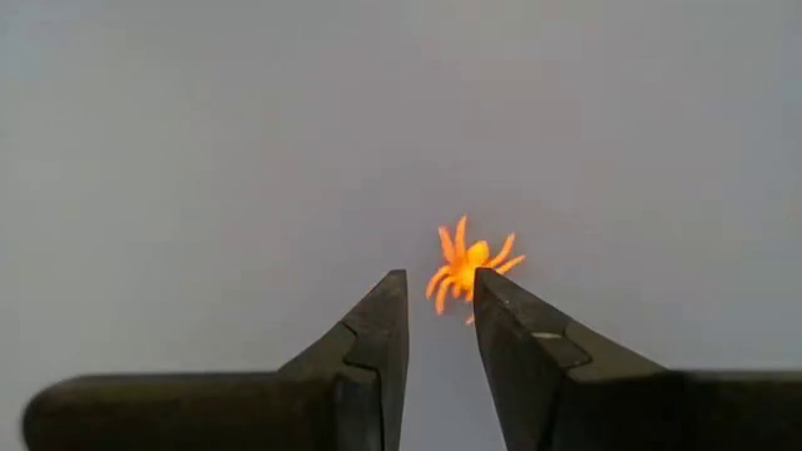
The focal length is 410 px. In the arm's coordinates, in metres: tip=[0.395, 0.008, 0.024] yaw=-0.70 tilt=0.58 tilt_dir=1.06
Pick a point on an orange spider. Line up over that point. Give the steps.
Orange spider: at (464, 261)
Spot straight below the gripper: (440, 295)
Gap right in the image ≈ 0.007 m
Gap up in the image ≈ 0.011 m
Image right, in the arm's axes = (cos(yaw), sin(yaw)) = (cos(-0.70), sin(-0.70)) = (0.765, -0.644)
Image up, in the arm's axes = (-sin(yaw), cos(yaw)) = (0.644, 0.765)
Move = gap right · image right + gap up · image up = 0.007 · (0.765, -0.644) + 0.011 · (0.644, 0.765) = (0.012, 0.004) m
New position = tip + move = (0.395, 0.008) + (0.012, 0.004) = (0.407, 0.012) m
Distance to move = √(0.012² + 0.004²) = 0.013 m
Lined up to begin with (within 0.02 m)? 0.013 < 0.02, so yes
